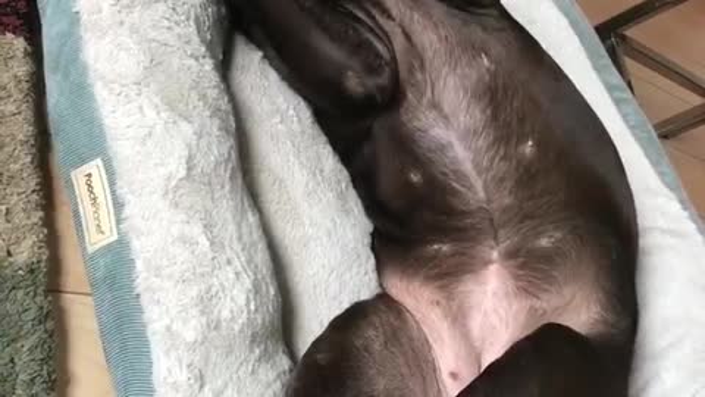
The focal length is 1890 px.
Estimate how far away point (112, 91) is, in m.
1.613
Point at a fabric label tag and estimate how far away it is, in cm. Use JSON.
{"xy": [94, 205], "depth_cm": 160.8}
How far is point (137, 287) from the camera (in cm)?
155.4
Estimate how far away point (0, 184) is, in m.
1.707
